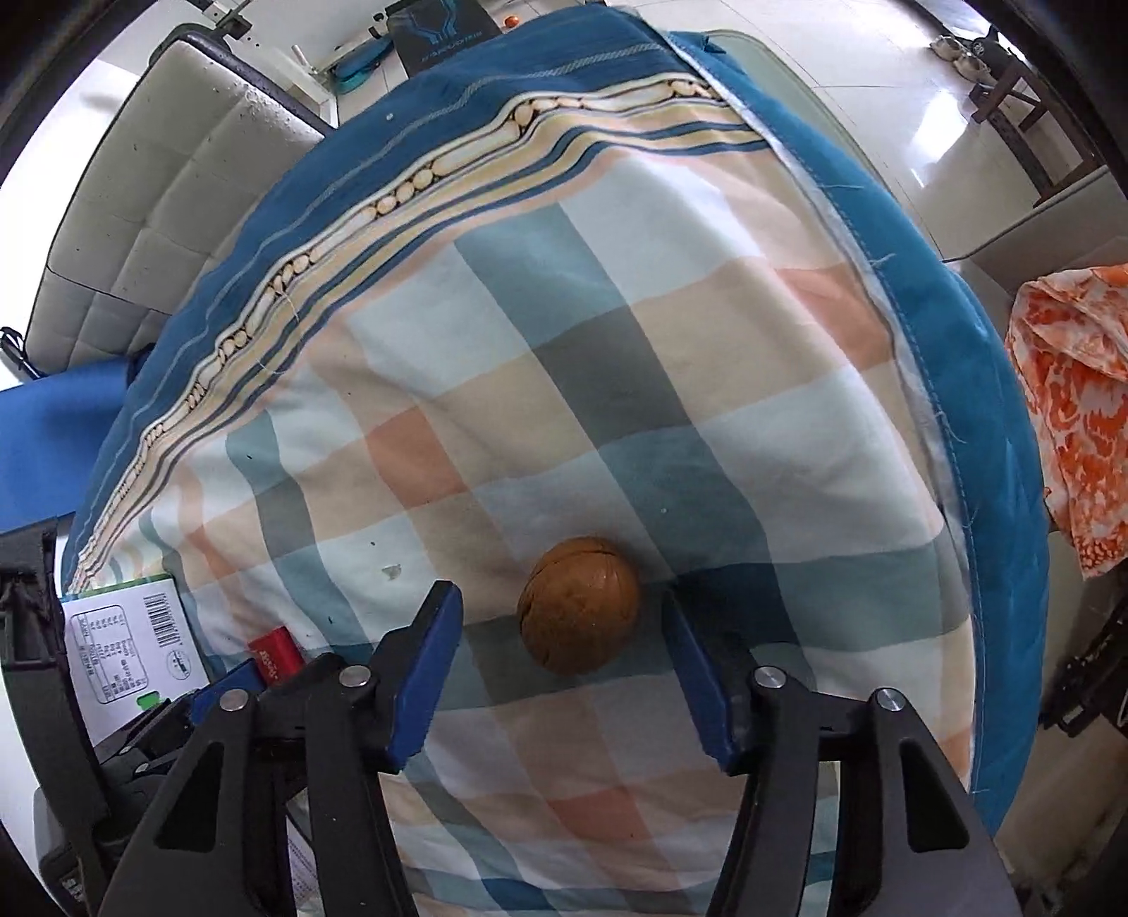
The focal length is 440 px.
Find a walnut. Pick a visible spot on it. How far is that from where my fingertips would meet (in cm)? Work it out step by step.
Where the fingertips would meet: at (559, 599), depth ≈ 12.9 cm
Walnut: at (580, 605), depth ≈ 9.6 cm
Forward = object depth - fingertip depth = 9.6 - 12.9 = -3.3 cm
Right of the fingertips ≈ 0.4 cm
Down from the fingertips ≈ -0.8 cm
Total distance = sqrt(forward^2 + right^2 + down^2) = sqrt((-3.3)^2 + 0.4^2 + (-0.8)^2) = 3.4 cm
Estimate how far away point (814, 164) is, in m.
0.080
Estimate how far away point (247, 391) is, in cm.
14.3
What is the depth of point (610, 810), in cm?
12.2
